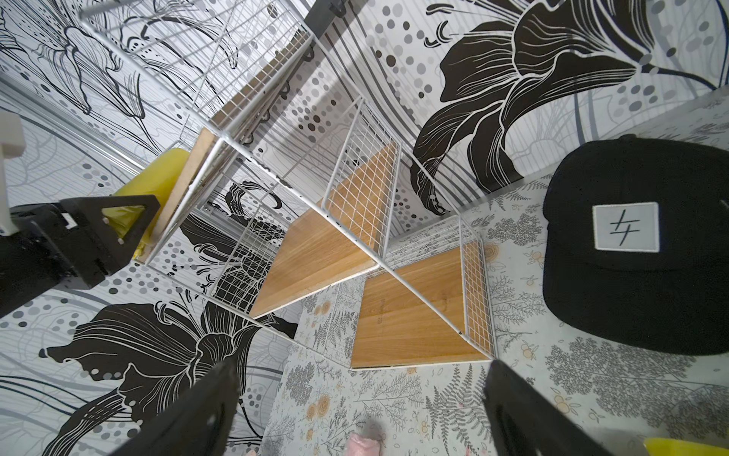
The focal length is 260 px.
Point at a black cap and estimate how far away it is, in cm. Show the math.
Pixel: (636, 200)
Opposite edges: (635, 137), (635, 345)
Size in the image = 345 - 137 = 208 px
True size ≈ 20.7 cm
Depth = focal length * true size / size in the image = 260 * 20.7 / 208 = 25.9 cm
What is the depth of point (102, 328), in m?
0.54
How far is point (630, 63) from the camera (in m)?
0.35
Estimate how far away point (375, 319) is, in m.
0.54
